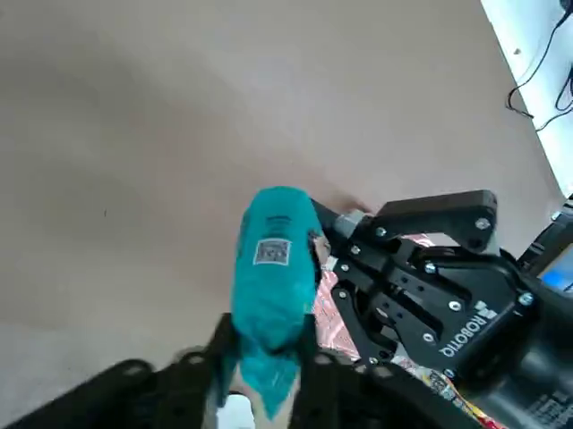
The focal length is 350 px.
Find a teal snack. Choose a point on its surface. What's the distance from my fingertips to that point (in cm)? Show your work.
Where the fingertips would meet: at (269, 332), depth: about 15.6 cm
Teal snack: at (272, 276), depth: about 13.4 cm
Forward = object depth - fingertip depth = 13.4 - 15.6 = -2.2 cm
Right of the fingertips: about 0.2 cm
Down from the fingertips: about -2.9 cm
Distance = sqrt(forward^2 + right^2 + down^2) = sqrt((-2.2)^2 + 0.2^2 + (-2.9)^2) = 3.6 cm
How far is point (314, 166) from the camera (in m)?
0.61
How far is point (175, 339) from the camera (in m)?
0.66
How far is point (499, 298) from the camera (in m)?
0.17
